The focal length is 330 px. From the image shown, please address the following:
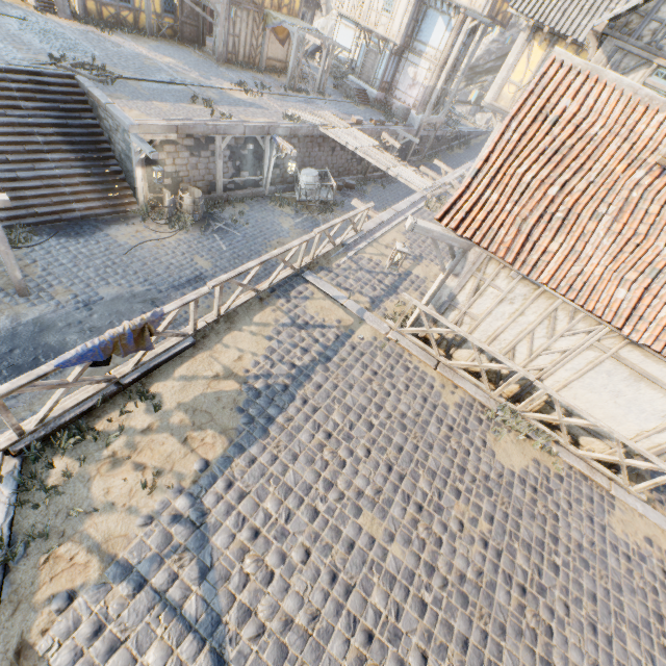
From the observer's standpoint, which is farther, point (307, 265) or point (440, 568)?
point (307, 265)

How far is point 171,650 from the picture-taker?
12.4ft

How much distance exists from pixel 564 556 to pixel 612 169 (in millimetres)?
7391

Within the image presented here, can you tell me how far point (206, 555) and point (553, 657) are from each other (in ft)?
17.4

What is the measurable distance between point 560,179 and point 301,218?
13.1m

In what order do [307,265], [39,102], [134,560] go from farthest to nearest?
[39,102]
[307,265]
[134,560]

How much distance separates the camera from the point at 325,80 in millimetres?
22609

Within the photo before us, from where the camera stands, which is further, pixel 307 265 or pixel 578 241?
pixel 307 265

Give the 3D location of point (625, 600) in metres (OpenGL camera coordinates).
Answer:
(5.18, -4.73, -5.88)

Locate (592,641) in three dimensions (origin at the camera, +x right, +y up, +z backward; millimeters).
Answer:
(4106, -4879, -5266)

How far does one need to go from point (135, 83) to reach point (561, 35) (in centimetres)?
1783

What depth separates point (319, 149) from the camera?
766 inches

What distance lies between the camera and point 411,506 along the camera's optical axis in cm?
579

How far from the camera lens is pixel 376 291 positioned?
9711 mm

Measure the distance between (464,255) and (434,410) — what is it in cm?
344

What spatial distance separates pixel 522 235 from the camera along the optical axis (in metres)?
6.60

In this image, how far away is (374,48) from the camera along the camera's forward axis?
24703 mm

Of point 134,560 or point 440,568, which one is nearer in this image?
point 134,560

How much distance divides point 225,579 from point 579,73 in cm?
1100

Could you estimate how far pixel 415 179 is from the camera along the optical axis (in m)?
16.7

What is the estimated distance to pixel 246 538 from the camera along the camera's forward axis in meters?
4.72

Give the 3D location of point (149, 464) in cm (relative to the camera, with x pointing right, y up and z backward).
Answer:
(-273, -196, -495)

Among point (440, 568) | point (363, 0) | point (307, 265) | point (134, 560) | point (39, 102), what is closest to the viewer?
point (134, 560)
